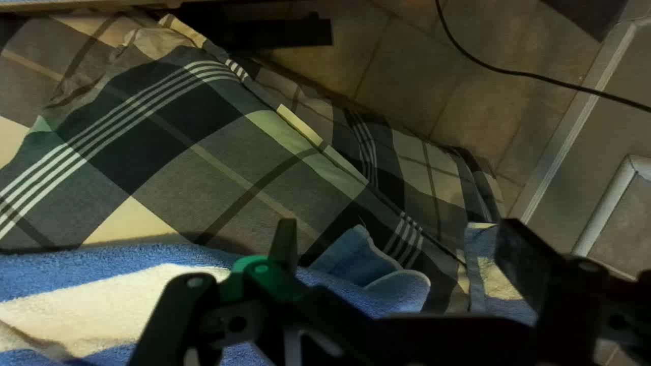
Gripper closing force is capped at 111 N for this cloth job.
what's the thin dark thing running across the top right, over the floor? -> a black cable
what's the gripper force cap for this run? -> The closing force is capped at 111 N.
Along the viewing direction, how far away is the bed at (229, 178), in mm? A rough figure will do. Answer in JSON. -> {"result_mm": 405}
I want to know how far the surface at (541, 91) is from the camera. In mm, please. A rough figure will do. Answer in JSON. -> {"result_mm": 1626}
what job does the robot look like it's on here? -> probably handling or folding a towel
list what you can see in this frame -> A plaid bedsheet or blanket, a blue and white striped towel, a black cable, a tiled floor, a light-coloured panel or door on the right, and dark gripper parts.
